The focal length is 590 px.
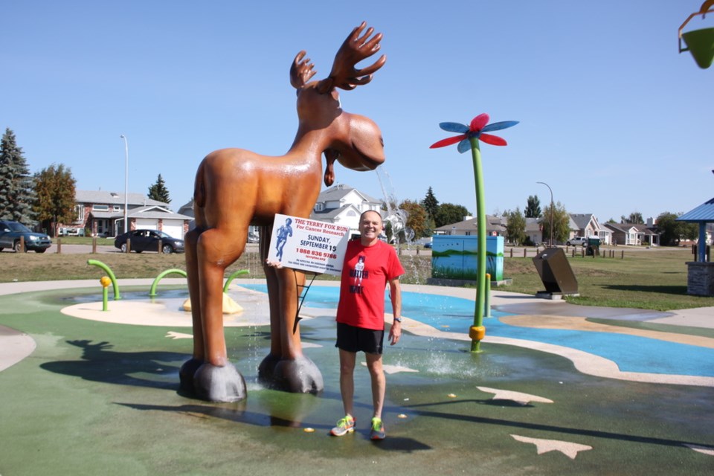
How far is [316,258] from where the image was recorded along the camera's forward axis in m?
4.89

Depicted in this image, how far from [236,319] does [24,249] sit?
2037 cm

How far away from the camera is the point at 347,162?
599cm

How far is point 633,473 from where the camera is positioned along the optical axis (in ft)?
12.0

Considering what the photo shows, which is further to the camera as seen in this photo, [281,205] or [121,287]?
[121,287]

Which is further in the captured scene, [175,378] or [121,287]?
[121,287]

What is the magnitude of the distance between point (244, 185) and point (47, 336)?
4845 millimetres

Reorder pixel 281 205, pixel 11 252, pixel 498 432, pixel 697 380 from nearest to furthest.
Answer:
1. pixel 498 432
2. pixel 281 205
3. pixel 697 380
4. pixel 11 252

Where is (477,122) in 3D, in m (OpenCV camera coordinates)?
(1.45, -1.39, 7.08)

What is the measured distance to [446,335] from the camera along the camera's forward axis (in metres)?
9.03

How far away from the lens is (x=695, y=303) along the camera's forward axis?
13953 mm

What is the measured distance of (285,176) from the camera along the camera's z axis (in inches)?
208

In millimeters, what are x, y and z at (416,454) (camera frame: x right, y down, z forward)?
(397, 1450, 3947)

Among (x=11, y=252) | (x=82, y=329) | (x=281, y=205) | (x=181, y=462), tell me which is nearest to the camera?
(x=181, y=462)

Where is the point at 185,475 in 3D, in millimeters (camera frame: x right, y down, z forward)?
(-1019, 1413, 3498)

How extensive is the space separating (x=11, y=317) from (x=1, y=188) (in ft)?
140

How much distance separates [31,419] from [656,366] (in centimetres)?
659

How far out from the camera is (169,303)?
12.1 meters

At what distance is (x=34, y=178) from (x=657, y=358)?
165ft

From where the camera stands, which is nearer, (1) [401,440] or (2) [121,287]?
(1) [401,440]

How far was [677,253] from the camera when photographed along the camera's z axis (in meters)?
55.5

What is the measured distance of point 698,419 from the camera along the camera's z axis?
4871mm

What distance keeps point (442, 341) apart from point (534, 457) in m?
4.59
